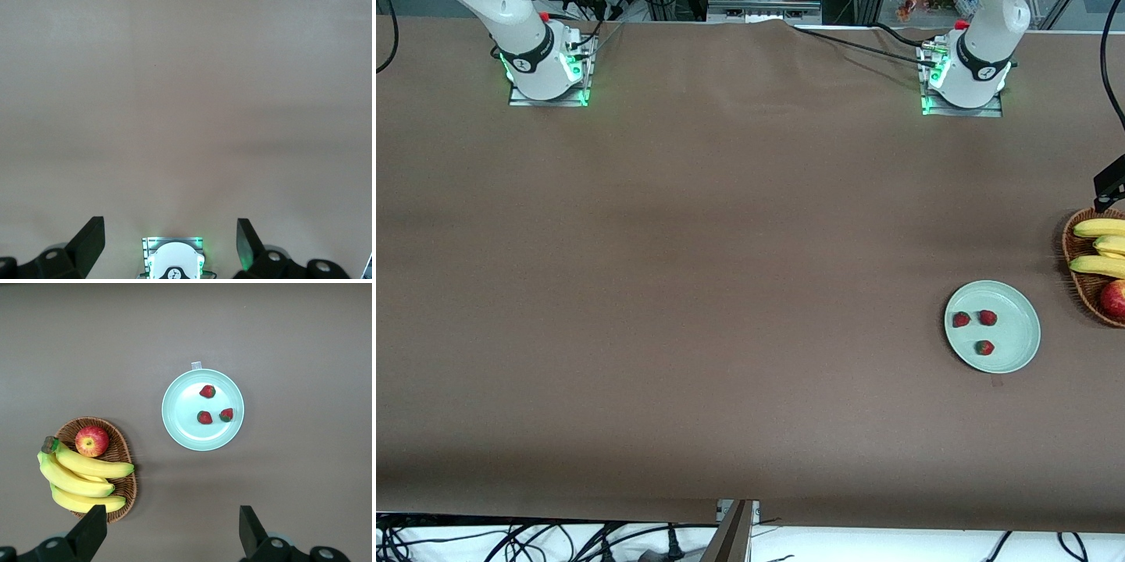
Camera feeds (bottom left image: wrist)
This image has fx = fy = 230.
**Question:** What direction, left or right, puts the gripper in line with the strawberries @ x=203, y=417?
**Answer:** Should be right.

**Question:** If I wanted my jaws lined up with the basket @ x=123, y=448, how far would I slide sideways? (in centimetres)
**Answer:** Just about 15.0 centimetres to the left.

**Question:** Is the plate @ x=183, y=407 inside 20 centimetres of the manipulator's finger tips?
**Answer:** No

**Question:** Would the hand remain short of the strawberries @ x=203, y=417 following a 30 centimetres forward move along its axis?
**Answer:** Yes

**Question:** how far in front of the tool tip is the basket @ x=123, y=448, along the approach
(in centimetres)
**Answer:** Looks like 39.4 centimetres.

